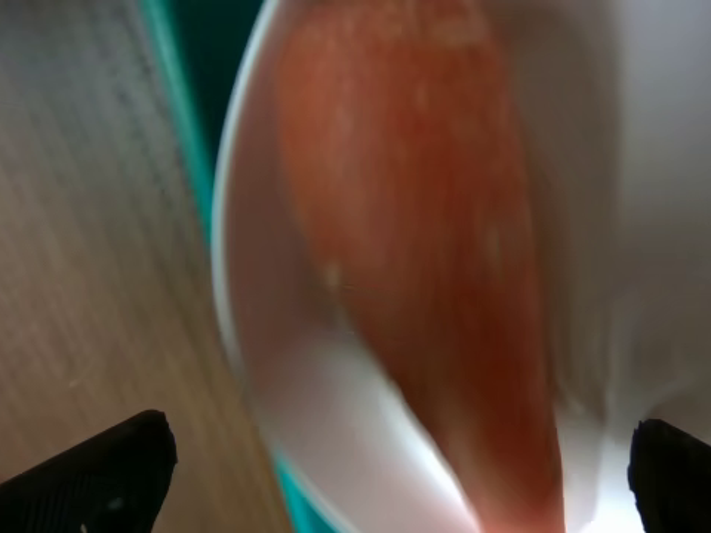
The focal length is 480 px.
Operator: Tapping the teal tray seen at column 199, row 28 on its left edge sends it which way, toward the centre or away from the centre of the image?
Robot: toward the centre
Operator: Which way, left or right, should the white bowl seen at column 695, row 101 be pushed, as seen from the camera, to bring it to the middle of the picture?
Robot: left
Operator: If a marble started at the teal tray seen at column 199, row 28 and rolled straight toward the left edge of the photo, would it cross the photo's centre line?
Robot: no
